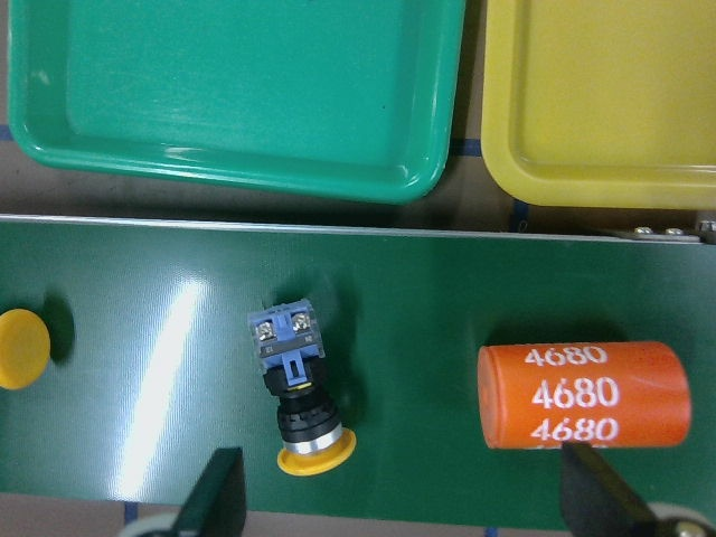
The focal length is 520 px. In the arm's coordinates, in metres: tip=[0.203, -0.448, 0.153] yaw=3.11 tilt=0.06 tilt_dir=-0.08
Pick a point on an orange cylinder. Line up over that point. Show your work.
Orange cylinder: at (600, 394)
Where the gripper would land: (397, 368)
Gap right in the image ≈ 0.081 m
Gap up in the image ≈ 0.004 m
Image right, in the arm's axes = (cos(yaw), sin(yaw)) = (cos(3.11), sin(3.11)) = (-1.000, 0.032)
Image up, in the arm's axes = (-sin(yaw), cos(yaw)) = (-0.032, -1.000)
Move = gap right × image right + gap up × image up = 0.081 × (-1.000, 0.032) + 0.004 × (-0.032, -1.000) = (-0.081, -0.001) m
Goal = tip + move = (0.203, -0.448) + (-0.081, -0.001) = (0.122, -0.449) m
Distance to move = √((-0.081)² + (-0.001)²) = 0.081 m
Lined up already (within 0.02 m)? 0.081 ≥ 0.02, so no
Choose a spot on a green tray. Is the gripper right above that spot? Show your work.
Green tray: at (321, 97)
Where the gripper would land: (397, 368)
Gap right in the image ≈ -0.043 m
Gap up in the image ≈ 0.147 m
Image right, in the arm's axes = (cos(yaw), sin(yaw)) = (cos(3.11), sin(3.11)) = (-1.000, 0.032)
Image up, in the arm's axes = (-sin(yaw), cos(yaw)) = (-0.032, -1.000)
Move = gap right × image right + gap up × image up = -0.043 × (-1.000, 0.032) + 0.147 × (-0.032, -1.000) = (0.038, -0.148) m
Goal = tip + move = (0.203, -0.448) + (0.038, -0.148) = (0.241, -0.596) m
Distance to move = √(0.038² + (-0.148)²) = 0.153 m
Lined up (within 0.02 m)? 0.153 ≥ 0.02, so no
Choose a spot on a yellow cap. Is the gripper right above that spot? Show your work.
Yellow cap: at (24, 330)
Where the gripper would land: (397, 368)
Gap right in the image ≈ -0.180 m
Gap up in the image ≈ 0.024 m
Image right, in the arm's axes = (cos(yaw), sin(yaw)) = (cos(3.11), sin(3.11)) = (-1.000, 0.032)
Image up, in the arm's axes = (-sin(yaw), cos(yaw)) = (-0.032, -1.000)
Move = gap right × image right + gap up × image up = -0.180 × (-1.000, 0.032) + 0.024 × (-0.032, -1.000) = (0.179, -0.030) m
Goal = tip + move = (0.203, -0.448) + (0.179, -0.030) = (0.382, -0.478) m
Distance to move = √(0.179² + (-0.030)²) = 0.181 m
Lined up (within 0.02 m)? 0.181 ≥ 0.02, so no
